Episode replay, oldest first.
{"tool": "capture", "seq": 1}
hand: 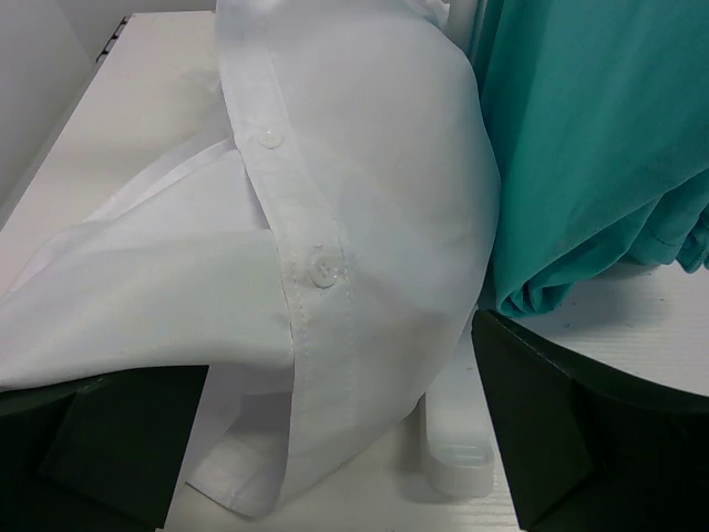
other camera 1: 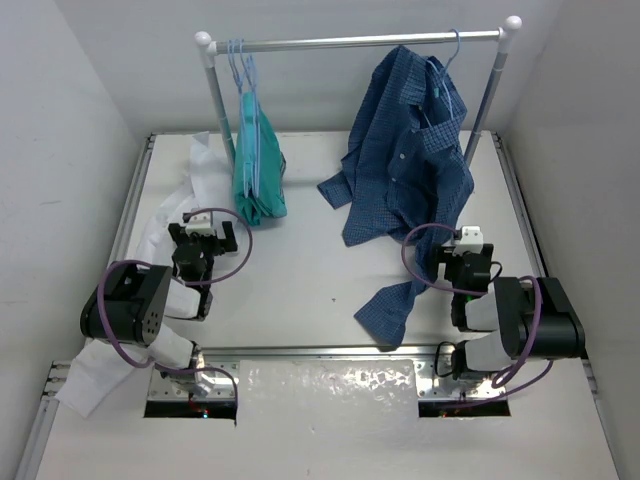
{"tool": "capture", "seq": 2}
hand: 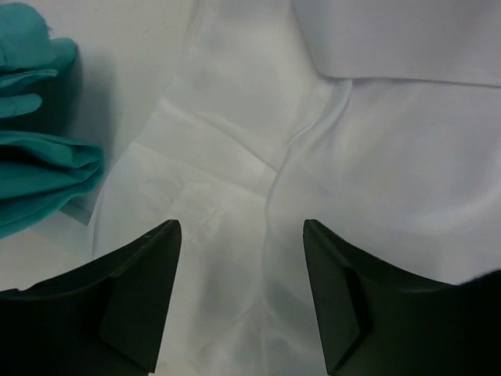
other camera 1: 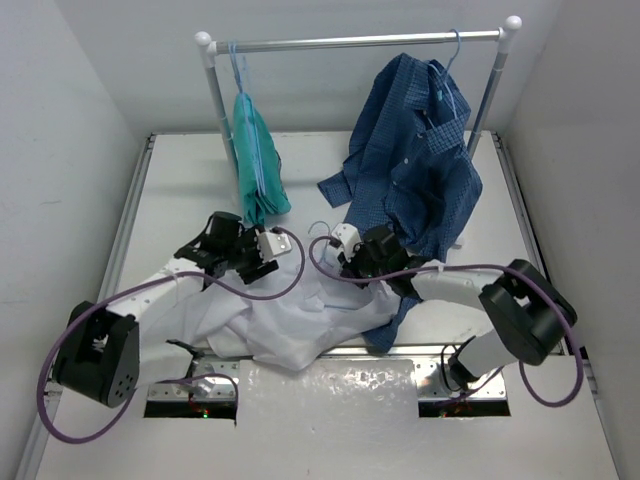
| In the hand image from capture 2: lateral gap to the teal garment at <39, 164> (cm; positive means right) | -13.7 |
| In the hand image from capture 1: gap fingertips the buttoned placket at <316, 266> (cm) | 3.0 |
